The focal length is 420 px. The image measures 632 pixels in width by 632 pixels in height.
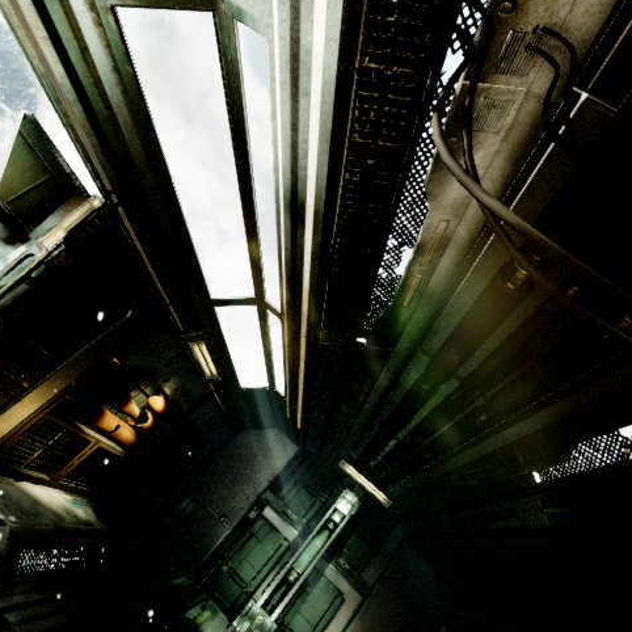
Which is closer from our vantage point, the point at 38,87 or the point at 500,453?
the point at 500,453

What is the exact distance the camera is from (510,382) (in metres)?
4.46

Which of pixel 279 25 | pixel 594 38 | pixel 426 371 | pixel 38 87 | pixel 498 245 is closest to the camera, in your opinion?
pixel 594 38

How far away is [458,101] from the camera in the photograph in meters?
2.46

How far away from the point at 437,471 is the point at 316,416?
8.49 ft

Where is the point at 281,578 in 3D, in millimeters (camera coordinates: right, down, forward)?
(-804, 6334, 9922)

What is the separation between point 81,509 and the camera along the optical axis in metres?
6.56

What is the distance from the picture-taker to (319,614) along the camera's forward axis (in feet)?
32.4

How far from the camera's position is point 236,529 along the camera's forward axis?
10.7m

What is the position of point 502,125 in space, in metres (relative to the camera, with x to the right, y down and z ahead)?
(1.16, -1.17, 2.57)

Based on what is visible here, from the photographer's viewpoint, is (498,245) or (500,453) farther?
(500,453)

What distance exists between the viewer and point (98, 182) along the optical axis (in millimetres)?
3830

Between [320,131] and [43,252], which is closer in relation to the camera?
[320,131]

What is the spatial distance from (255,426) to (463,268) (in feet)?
29.3

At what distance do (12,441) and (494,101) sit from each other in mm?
5890

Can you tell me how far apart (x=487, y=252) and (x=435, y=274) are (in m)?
0.50

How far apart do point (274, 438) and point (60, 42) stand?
10.4m

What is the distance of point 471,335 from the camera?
393 centimetres

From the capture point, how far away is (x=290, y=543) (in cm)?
1057

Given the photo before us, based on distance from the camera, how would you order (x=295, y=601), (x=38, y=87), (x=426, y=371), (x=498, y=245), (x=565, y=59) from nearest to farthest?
(x=565, y=59) → (x=498, y=245) → (x=426, y=371) → (x=295, y=601) → (x=38, y=87)

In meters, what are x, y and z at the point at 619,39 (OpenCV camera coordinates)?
(1.59, -1.43, 2.15)

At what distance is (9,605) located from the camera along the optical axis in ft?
13.7

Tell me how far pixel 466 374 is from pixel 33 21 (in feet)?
16.6
